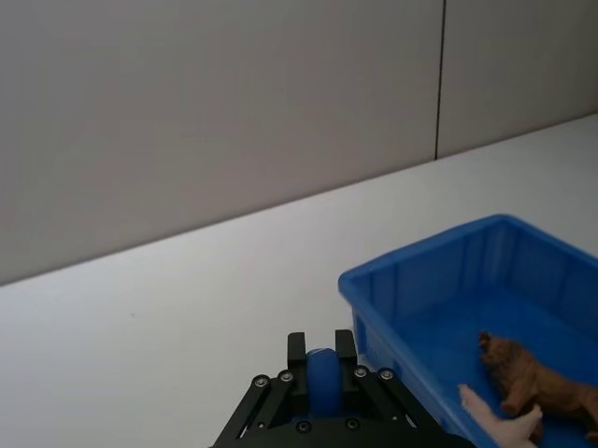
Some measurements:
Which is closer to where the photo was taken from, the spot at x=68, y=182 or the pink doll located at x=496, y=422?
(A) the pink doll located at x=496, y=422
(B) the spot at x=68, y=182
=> (A)
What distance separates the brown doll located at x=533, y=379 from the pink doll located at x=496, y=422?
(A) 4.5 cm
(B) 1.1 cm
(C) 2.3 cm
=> (A)
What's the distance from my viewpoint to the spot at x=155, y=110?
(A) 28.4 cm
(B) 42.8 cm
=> (B)
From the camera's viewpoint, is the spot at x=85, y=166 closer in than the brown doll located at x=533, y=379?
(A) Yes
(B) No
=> (B)
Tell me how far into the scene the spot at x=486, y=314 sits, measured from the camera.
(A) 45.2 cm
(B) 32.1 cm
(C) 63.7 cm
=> (B)
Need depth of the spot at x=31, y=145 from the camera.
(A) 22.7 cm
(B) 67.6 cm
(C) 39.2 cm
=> (C)
